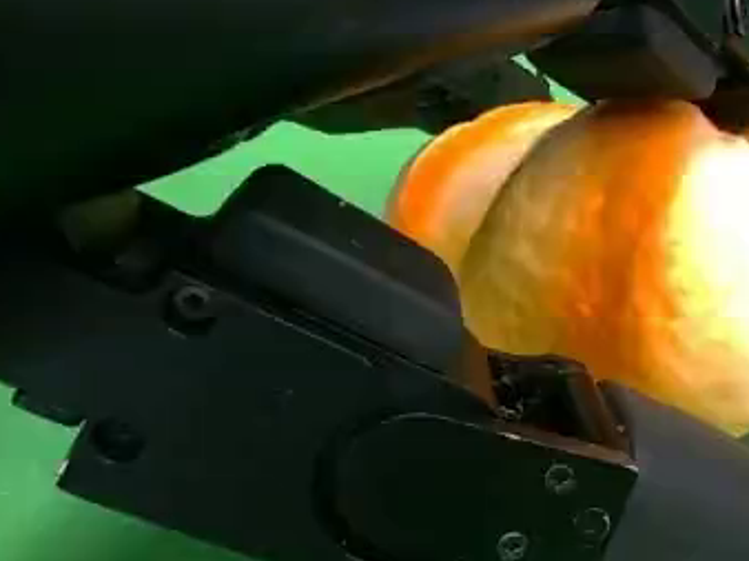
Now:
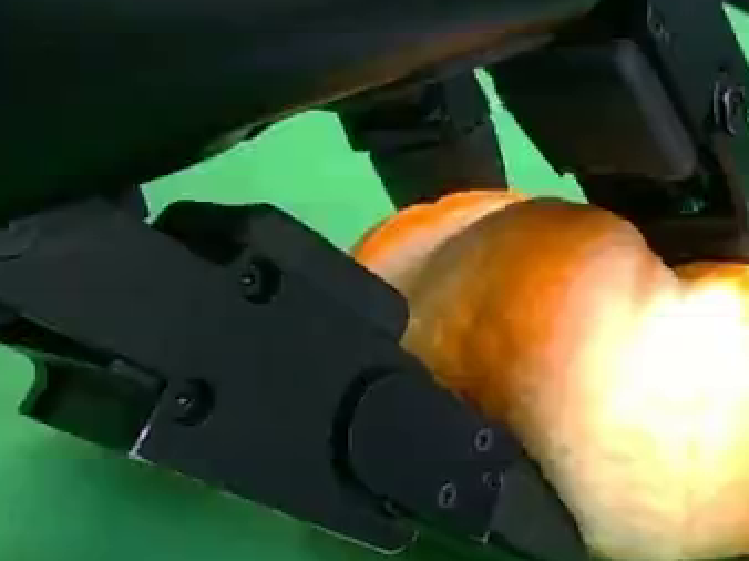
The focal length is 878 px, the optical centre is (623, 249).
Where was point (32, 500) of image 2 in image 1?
hidden
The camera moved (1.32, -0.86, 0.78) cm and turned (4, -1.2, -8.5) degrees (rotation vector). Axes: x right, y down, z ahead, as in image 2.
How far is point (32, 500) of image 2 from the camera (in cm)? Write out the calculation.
Same point in image 1: hidden, so can't triangulate
Depth by eye ≈ 14.0 cm
